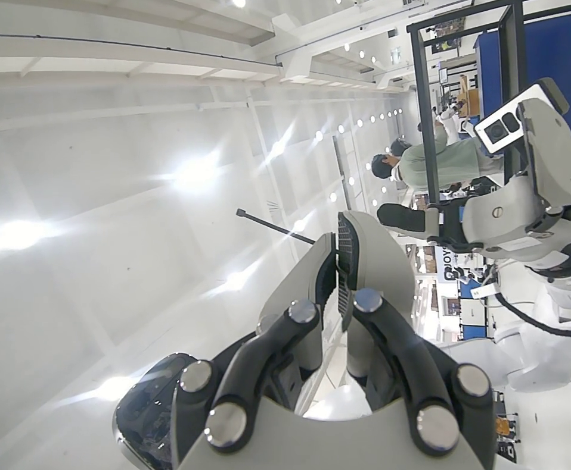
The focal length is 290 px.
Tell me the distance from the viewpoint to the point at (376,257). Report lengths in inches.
4 in.
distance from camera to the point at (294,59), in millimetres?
4908 mm.
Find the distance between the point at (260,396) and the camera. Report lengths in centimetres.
7 cm.
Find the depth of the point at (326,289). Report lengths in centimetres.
11 cm.
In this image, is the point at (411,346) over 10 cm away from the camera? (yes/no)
No.
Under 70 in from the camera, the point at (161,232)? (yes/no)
No.
